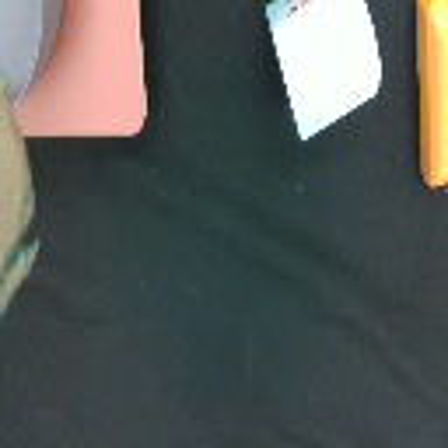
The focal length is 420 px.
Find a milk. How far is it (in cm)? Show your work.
Location: (327, 61)
Edge pixels: (281, 72), (376, 48)
Size in pixels = √((376 − 281)² + (72 − 48)²) = 98 px
True size ≈ 5.1 cm
Depth = focal length × true size / size in pixels = 420 × 5.1 / 98 = 21.9 cm
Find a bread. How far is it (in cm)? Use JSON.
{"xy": [435, 96], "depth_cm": 29.1}
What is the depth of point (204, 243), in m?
0.336
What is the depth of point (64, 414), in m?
0.386
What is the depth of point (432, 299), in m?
0.354
